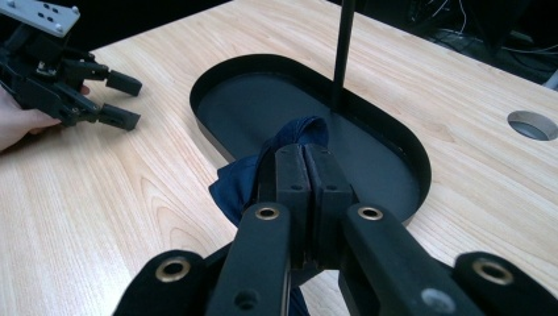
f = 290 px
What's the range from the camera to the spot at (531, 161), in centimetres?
Around 28.9cm.
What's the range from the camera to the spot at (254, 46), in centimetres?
Around 46.3cm.
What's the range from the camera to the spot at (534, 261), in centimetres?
Around 22.6cm.
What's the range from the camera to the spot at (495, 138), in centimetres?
Around 31.1cm.
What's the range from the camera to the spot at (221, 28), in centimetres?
Around 51.2cm.
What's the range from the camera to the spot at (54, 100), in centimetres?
Around 28.5cm.
